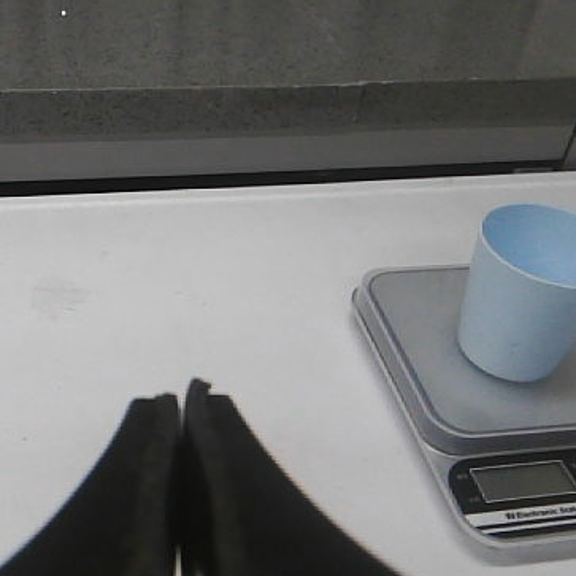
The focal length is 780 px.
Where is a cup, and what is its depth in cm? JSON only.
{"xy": [535, 291], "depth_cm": 40.1}
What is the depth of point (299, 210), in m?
0.649
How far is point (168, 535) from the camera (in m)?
0.093
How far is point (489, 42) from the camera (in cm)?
70.4
